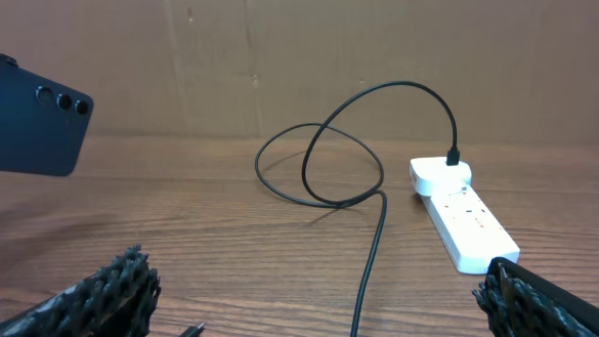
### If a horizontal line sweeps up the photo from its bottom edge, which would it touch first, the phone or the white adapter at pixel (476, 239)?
the white adapter

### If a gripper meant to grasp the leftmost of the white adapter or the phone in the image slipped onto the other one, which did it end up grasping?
the white adapter

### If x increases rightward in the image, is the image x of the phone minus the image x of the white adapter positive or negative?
negative

